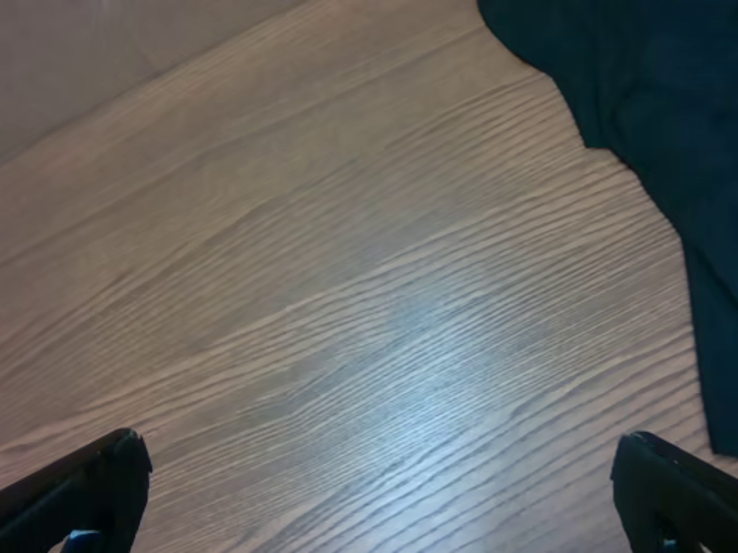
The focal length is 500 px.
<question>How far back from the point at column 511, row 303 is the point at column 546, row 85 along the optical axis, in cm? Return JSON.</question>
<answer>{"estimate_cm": 7.3}</answer>
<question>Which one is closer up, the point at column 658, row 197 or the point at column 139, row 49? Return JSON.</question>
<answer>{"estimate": "point at column 658, row 197"}</answer>
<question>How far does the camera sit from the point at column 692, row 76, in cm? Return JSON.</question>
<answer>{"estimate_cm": 44.6}</answer>
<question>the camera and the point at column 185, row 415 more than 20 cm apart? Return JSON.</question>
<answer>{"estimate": true}</answer>
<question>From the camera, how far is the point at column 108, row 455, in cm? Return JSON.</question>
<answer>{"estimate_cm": 8.3}</answer>
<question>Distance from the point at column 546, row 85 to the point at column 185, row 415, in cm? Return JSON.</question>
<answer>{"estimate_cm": 46.3}</answer>
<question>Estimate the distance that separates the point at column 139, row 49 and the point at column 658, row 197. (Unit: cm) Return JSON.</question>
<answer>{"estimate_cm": 58.5}</answer>
